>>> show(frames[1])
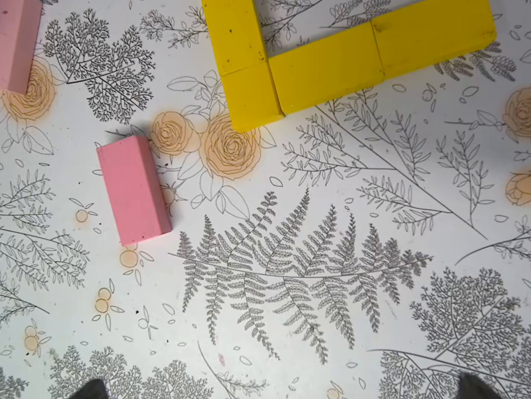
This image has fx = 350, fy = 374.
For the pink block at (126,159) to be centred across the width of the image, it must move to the right.
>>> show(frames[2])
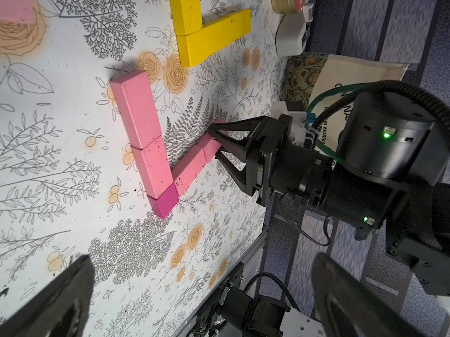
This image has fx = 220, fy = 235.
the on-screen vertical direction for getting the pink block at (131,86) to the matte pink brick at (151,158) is down
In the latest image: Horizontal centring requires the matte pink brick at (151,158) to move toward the right.
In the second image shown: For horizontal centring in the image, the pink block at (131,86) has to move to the right.
